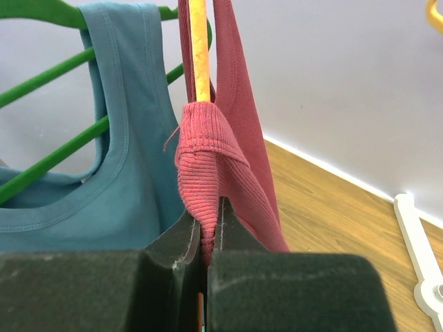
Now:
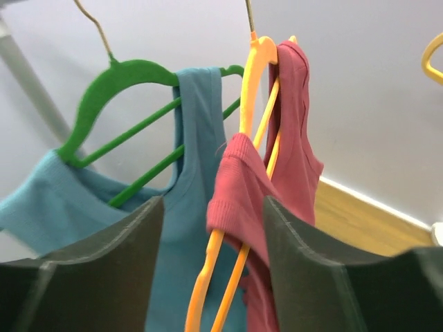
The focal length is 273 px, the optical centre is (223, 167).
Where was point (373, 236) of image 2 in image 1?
[337, 209]
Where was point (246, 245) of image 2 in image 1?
moved
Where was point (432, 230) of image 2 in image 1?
[395, 202]
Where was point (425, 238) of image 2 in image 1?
[388, 209]
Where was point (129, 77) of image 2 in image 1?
out of view
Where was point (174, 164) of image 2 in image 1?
[96, 140]
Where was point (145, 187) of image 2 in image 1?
[51, 172]
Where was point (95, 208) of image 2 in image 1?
out of view
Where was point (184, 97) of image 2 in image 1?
[98, 47]
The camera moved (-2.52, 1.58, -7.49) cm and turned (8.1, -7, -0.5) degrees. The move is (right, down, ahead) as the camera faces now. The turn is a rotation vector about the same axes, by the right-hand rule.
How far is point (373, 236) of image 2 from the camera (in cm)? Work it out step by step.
In image 1: (337, 209)
Lens distortion: small
Without the rotation = (337, 209) rotated by (-8.1, 7, 0.5) degrees = (383, 255)
Shift in y = 255 - 236 = 19 px
Pixels from centre = 255 - 167 = 88 px
Depth = (focal length * move down - pixels from centre * move ahead) / shift = (273 * 1.58 - 88 * (-7.49)) / 19 = (431.34 - (-659.12)) / 19 = 1090.46 / 19 = 57.4 cm
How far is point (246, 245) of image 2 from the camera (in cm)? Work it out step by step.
In image 1: it moved, so can't triangulate
Depth: about 17.9 cm
